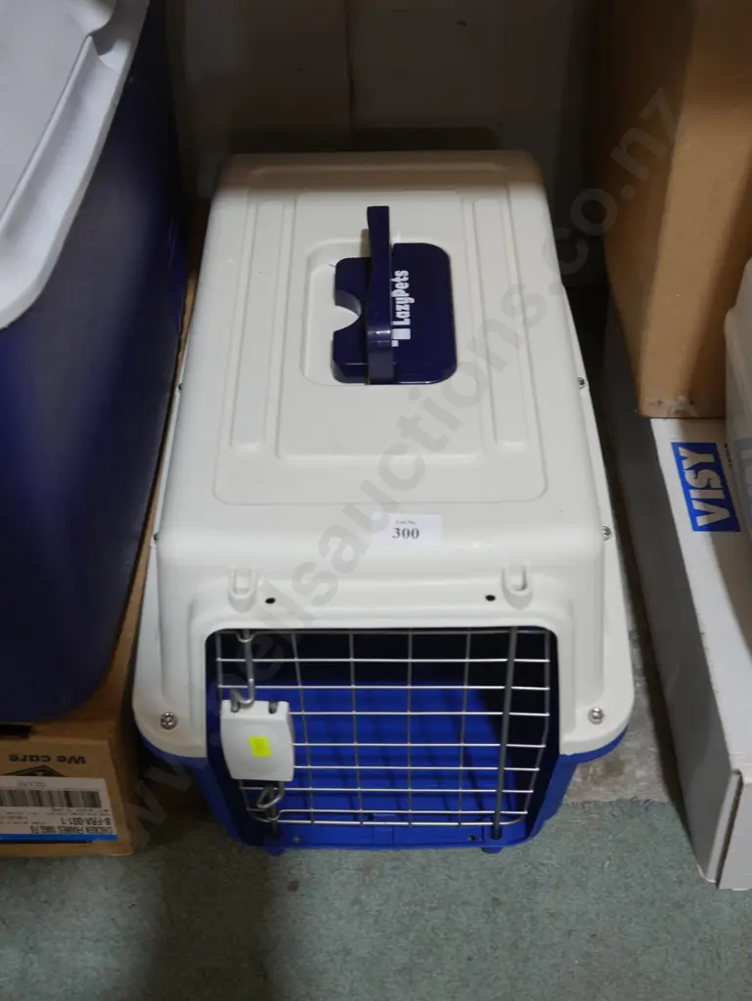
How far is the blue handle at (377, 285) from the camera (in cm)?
85.9
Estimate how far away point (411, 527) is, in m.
0.705
